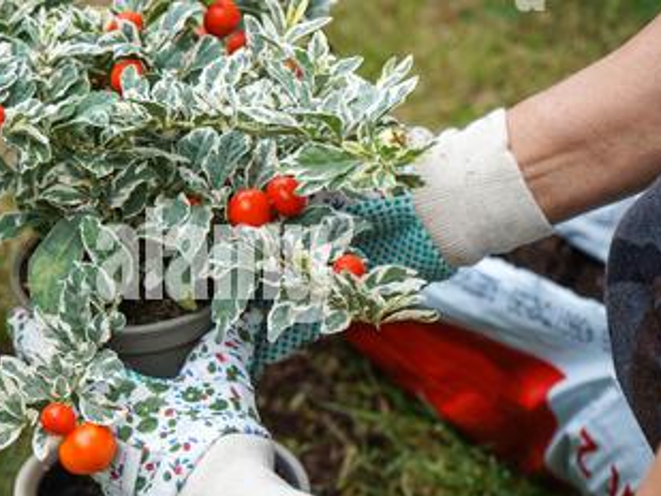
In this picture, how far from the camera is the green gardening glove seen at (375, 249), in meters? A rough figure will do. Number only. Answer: 1.5
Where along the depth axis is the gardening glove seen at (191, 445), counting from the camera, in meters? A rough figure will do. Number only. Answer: 1.4
